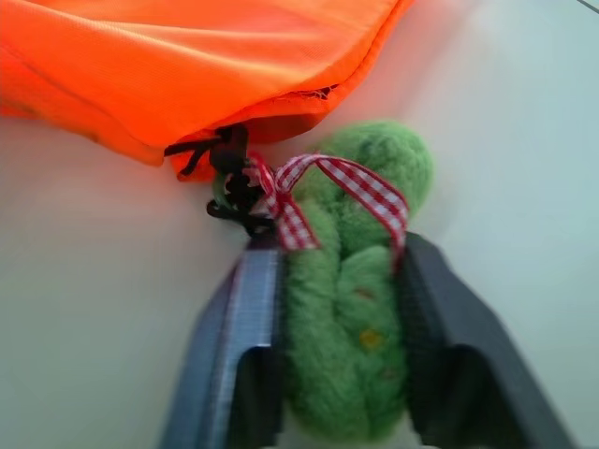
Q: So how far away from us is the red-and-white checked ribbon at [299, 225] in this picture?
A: 8.3cm
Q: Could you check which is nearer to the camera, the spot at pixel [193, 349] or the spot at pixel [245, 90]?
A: the spot at pixel [193, 349]
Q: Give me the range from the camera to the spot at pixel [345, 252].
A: 8.4cm
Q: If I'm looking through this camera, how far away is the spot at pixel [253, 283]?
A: 6.8cm
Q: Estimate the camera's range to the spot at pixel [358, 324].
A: 7.2cm
